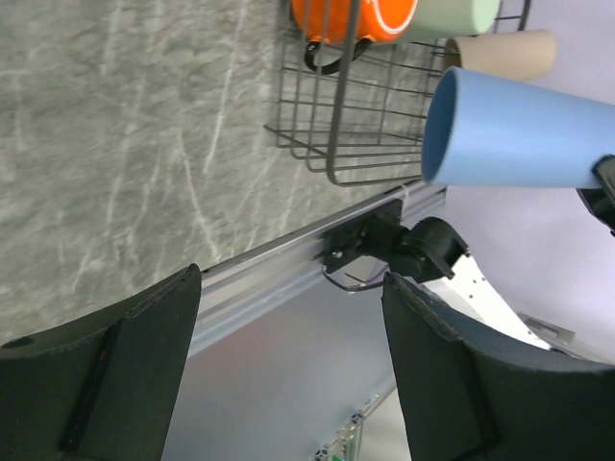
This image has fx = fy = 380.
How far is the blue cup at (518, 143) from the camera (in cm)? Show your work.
Actual size ≈ 7.1 cm
Edge pixels: (510, 185), (531, 86)
Apparent size = √((531 - 510)² + (185 - 86)²) = 101 px
Depth = focal length × actual size / apparent size = 380 × 7.1 / 101 = 26.7 cm
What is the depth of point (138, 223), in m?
0.333
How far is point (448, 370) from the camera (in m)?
0.080
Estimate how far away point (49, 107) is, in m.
0.258
